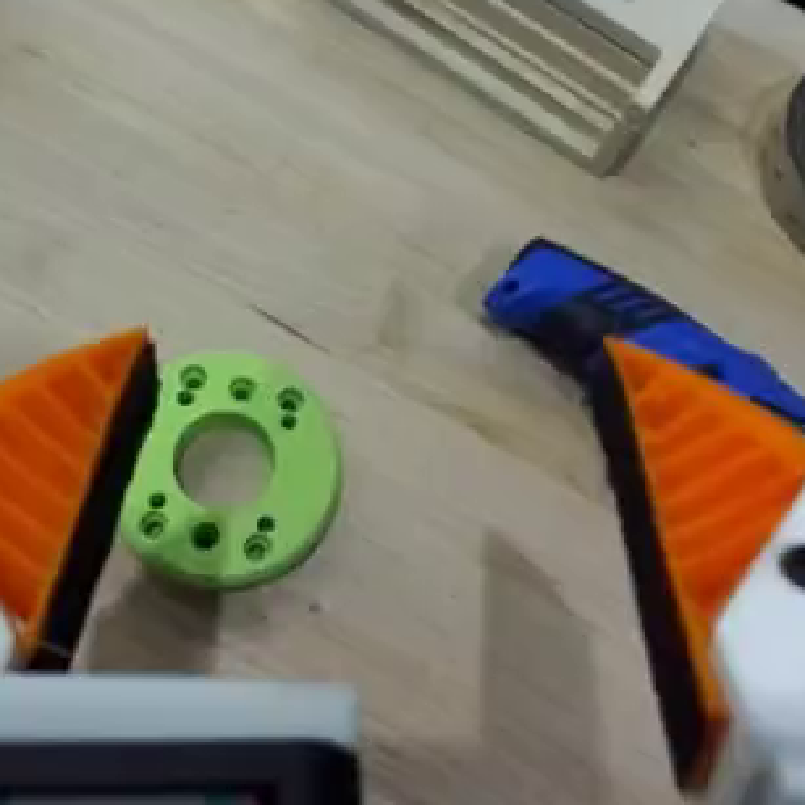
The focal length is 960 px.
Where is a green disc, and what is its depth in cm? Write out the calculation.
Pixel: (221, 546)
Edge pixels: (206, 585), (272, 364)
Size in pixels = √((272 - 206)² + (585 - 364)²) = 231 px
Real size ≈ 8.6 cm
Distance = focal length × real size / size in pixels = 960 × 8.6 / 231 = 35.7 cm
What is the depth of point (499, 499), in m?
0.384
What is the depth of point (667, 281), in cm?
43.8
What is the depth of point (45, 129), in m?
0.421
